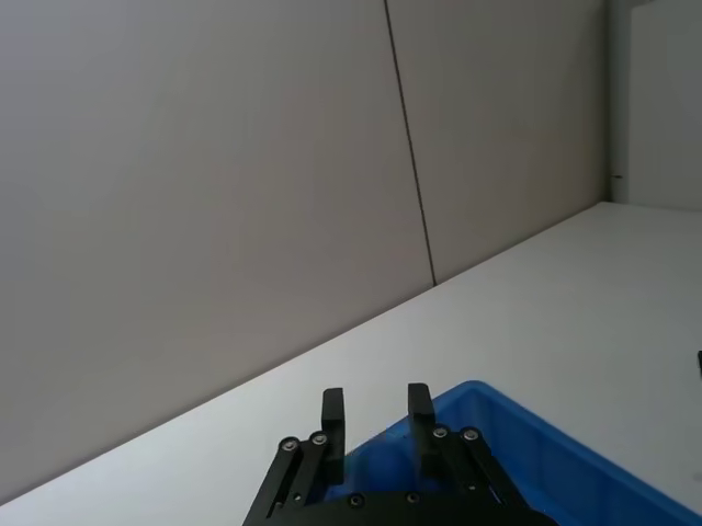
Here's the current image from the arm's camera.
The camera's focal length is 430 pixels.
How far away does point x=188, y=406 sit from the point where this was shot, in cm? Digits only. 50.8
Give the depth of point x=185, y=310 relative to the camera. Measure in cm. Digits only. 48.3
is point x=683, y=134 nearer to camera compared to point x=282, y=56 no
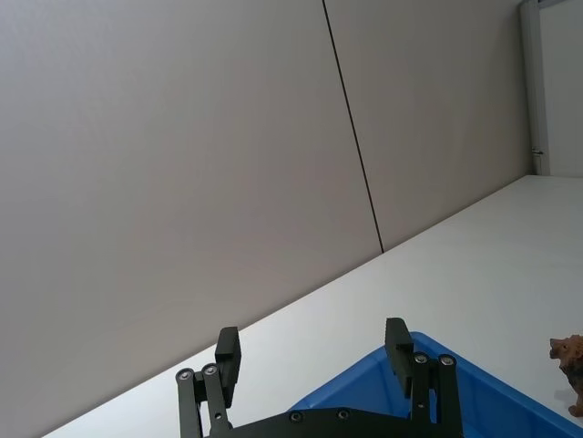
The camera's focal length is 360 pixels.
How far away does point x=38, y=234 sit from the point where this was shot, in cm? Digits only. 41.4
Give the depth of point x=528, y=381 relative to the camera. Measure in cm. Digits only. 33.0
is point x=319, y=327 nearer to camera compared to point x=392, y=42 yes
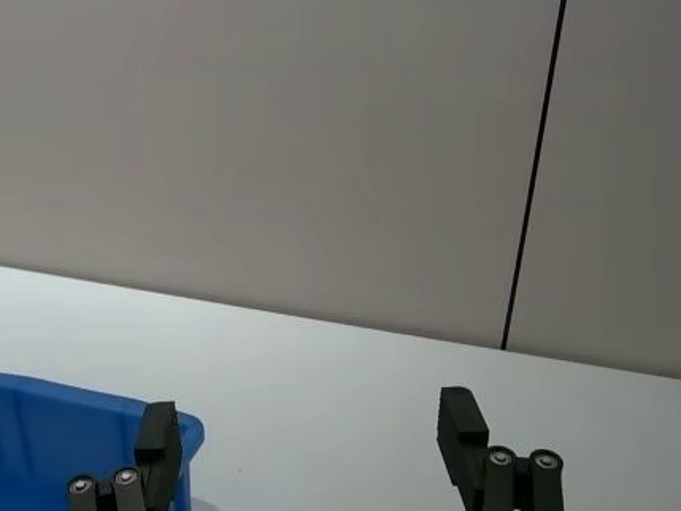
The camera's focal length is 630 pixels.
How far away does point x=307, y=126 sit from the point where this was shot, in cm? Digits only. 55.3
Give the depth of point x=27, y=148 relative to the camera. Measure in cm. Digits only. 62.0
